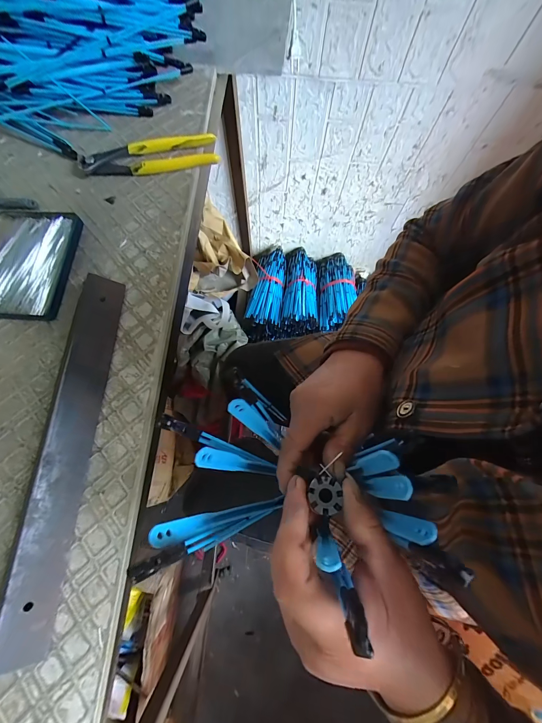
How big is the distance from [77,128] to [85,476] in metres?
0.43

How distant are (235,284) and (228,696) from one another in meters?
1.18

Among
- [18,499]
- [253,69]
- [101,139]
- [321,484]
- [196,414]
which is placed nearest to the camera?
[321,484]

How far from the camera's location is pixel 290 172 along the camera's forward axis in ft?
2.48

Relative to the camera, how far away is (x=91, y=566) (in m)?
0.23

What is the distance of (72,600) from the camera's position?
227mm

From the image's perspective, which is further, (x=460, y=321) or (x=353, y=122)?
(x=353, y=122)

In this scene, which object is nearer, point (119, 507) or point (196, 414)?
point (119, 507)

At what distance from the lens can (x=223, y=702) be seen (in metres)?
0.76

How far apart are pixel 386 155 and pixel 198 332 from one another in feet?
2.19

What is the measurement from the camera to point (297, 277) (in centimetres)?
96.8

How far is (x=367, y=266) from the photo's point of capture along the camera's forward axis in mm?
1083

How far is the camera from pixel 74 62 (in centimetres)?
36.2

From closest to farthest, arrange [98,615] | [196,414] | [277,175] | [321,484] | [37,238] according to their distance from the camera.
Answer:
[321,484] < [98,615] < [37,238] < [277,175] < [196,414]

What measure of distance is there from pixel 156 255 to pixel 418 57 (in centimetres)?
59.6

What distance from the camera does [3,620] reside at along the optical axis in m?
0.20

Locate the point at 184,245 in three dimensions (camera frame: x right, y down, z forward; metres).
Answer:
(-0.100, -0.134, 0.331)

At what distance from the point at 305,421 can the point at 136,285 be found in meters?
0.23

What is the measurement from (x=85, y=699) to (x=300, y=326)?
860 millimetres

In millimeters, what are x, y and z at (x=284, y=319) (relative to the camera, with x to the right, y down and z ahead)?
(43, -136, 929)

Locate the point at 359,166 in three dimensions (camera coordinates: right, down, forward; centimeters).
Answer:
(22.1, -48.7, 71.5)

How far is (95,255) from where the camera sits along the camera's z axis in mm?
322

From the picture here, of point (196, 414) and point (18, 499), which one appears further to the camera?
point (196, 414)
